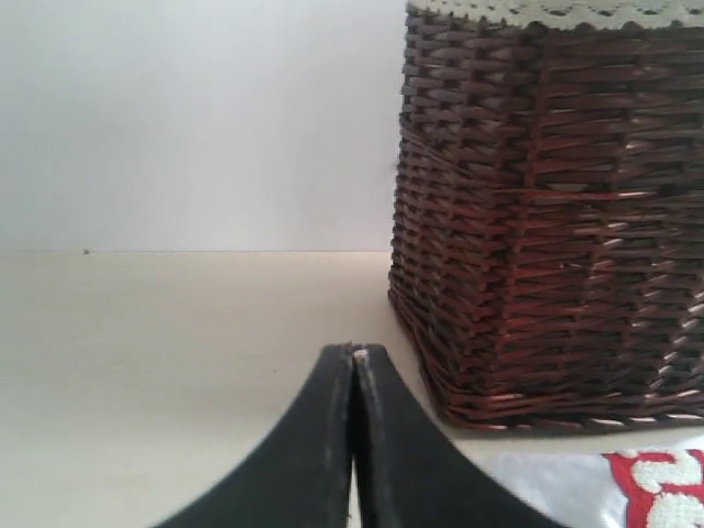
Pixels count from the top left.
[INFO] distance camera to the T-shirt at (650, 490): 13.0 inches
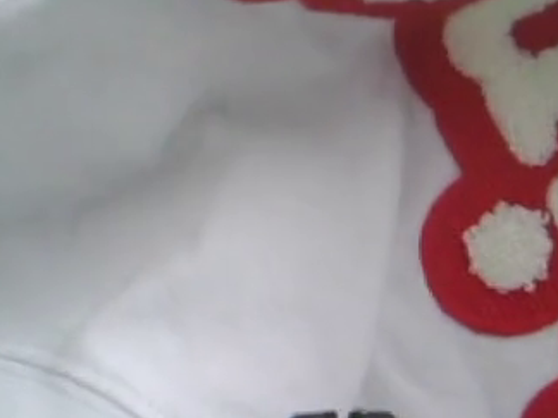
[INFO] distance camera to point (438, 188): 7.8 inches
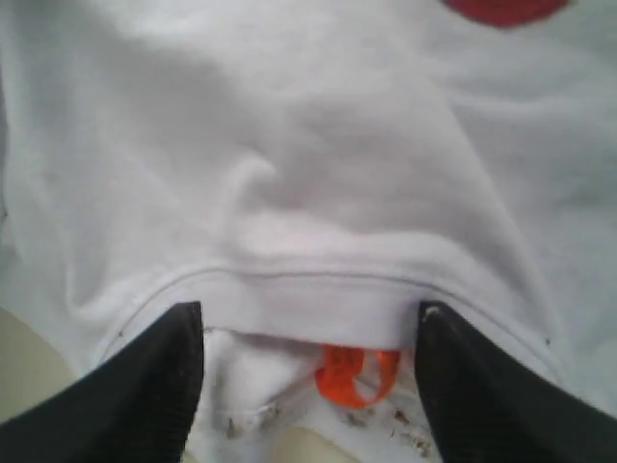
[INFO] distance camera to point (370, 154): 4.8 inches
